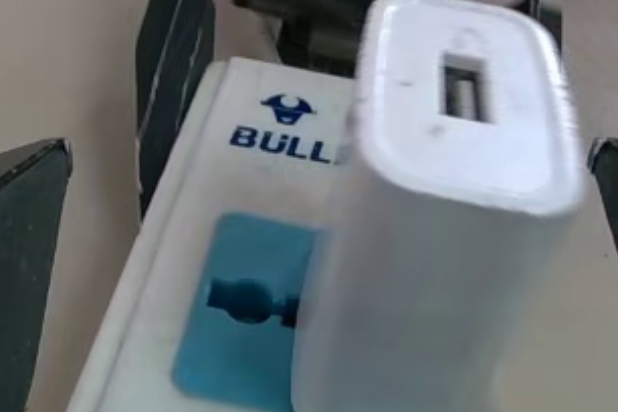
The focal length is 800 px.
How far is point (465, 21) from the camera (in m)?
0.112
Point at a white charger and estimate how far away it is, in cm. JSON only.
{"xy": [435, 229], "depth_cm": 8.8}
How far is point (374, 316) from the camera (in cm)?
9.8
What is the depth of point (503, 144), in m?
0.091
